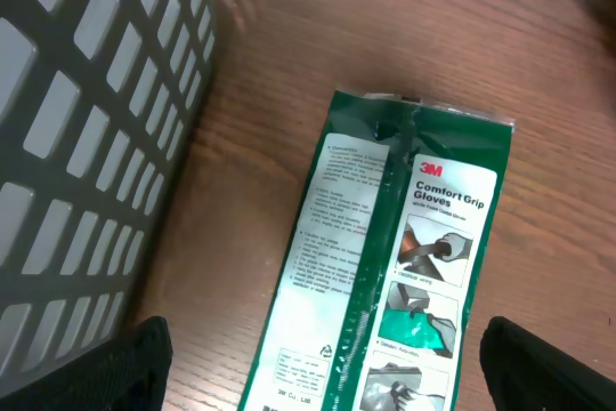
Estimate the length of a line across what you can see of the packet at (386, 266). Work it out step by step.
True size ≈ 13.4 cm
Opposite edges: (289, 245), (476, 286)
Size in the image = √((476 − 289)² + (286 − 245)²) = 191 px
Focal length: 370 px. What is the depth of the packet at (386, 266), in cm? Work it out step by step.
Distance from the camera = focal length × true size / size in the image = 370 × 13.4 / 191 = 26.0 cm
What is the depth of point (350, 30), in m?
0.32
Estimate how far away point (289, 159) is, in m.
0.29
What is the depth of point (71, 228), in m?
0.14
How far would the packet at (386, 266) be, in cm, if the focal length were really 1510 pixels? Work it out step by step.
Distance from the camera = focal length × true size / size in the image = 1510 × 13.4 / 191 = 105.9 cm
